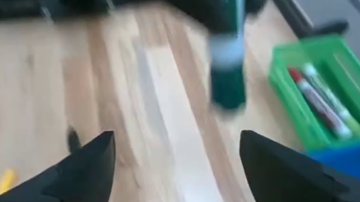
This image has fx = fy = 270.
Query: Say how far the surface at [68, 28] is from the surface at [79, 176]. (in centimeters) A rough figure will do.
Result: about 43 cm
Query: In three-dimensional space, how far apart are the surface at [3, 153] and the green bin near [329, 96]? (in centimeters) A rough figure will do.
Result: about 45 cm
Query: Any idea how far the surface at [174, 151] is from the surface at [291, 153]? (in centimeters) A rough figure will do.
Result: about 28 cm
